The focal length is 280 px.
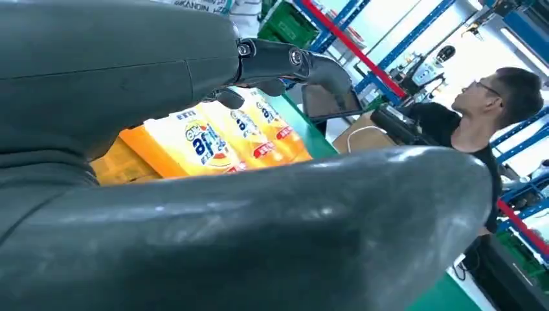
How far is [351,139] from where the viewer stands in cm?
71.9

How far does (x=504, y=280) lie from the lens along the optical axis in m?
0.79

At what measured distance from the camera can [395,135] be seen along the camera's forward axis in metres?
0.69

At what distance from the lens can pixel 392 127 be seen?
0.69 meters

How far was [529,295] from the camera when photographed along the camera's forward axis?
76.2cm

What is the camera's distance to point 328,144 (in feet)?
2.36
